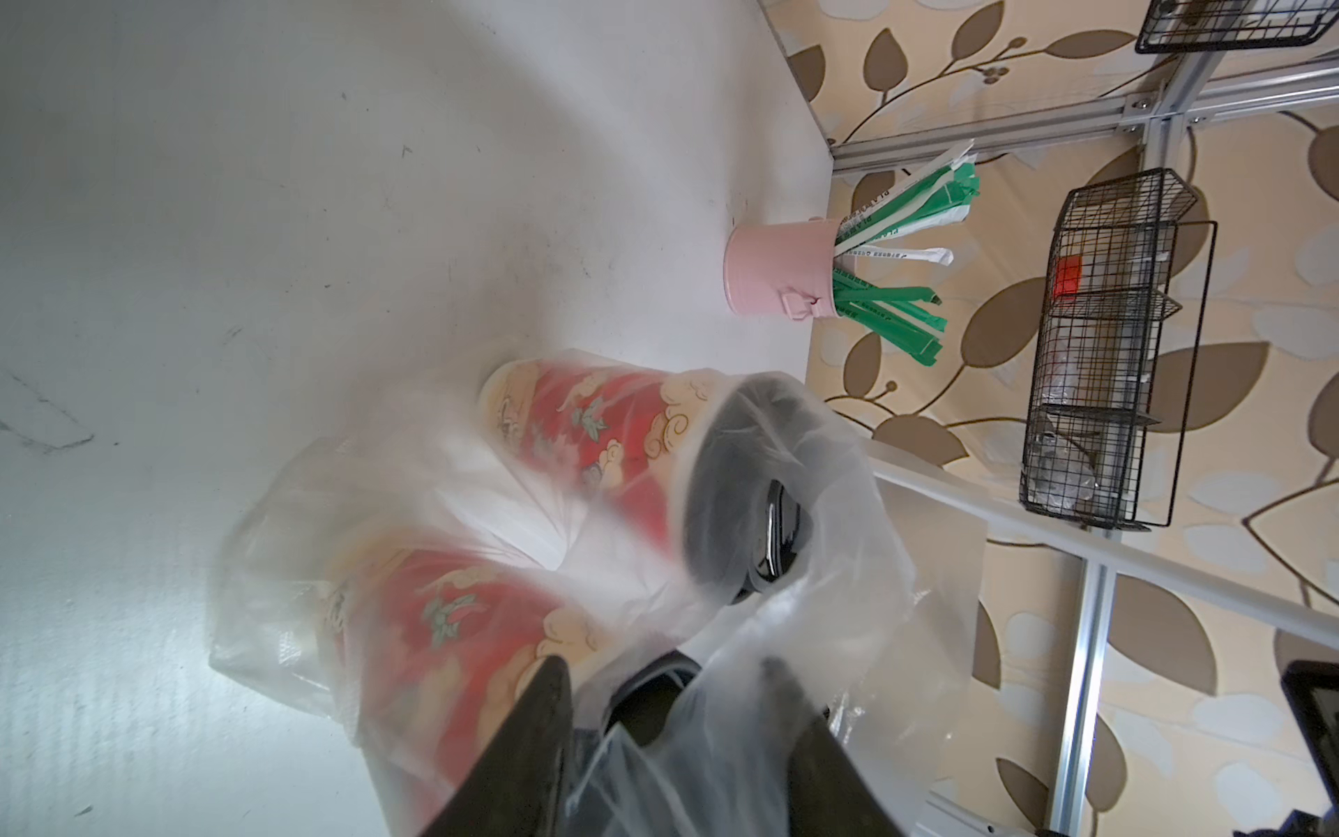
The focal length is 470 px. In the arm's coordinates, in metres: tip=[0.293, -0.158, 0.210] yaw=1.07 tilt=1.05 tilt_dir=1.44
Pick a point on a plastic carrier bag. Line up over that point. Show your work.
Plastic carrier bag: at (415, 565)
Spot straight below the gripper: (278, 509)
Offset right in the picture ≈ 0.019 m
Offset up in the picture ≈ -0.014 m
Picture right, in the arm's axes = (cos(yaw), sin(yaw)) = (cos(1.07), sin(1.07)) = (0.480, 0.877)
Picture up, in the arm's axes = (-sin(yaw), cos(yaw)) = (-0.877, 0.480)
Move = offset right * picture right + offset up * picture up = 0.019 * (0.480, 0.877) + (-0.014) * (-0.877, 0.480) = (0.021, 0.010) m
Goal = tip + move = (0.293, -0.158) + (0.021, 0.010) = (0.314, -0.148) m
Length of the move = sqrt(0.021^2 + 0.010^2) = 0.023 m
Lined up before the move (within 0.02 m)? 0.023 >= 0.02, so no
